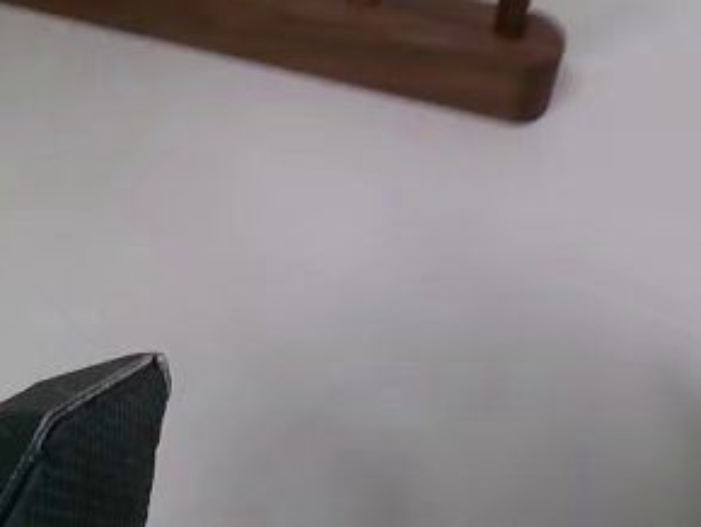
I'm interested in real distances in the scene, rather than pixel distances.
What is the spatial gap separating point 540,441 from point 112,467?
116 mm

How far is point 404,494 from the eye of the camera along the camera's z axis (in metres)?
0.176

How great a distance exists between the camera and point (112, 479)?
0.279 ft

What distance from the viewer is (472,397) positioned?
0.624 ft

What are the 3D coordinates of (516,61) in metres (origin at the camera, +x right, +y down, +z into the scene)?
(0.041, -0.050, 0.239)

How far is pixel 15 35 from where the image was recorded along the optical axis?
26.1 cm

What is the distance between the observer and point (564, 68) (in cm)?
26.9

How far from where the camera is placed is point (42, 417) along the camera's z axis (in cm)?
7.5

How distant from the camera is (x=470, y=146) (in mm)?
244

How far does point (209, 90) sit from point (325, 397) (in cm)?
9.9

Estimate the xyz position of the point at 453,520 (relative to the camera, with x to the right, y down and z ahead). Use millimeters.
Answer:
(19, 48, 174)

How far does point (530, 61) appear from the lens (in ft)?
0.783

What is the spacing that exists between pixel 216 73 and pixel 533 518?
144 mm

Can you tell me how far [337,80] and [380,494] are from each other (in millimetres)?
120

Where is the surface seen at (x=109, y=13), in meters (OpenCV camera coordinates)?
(-0.063, -0.065, 0.258)

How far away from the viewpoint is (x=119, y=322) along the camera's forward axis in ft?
0.649
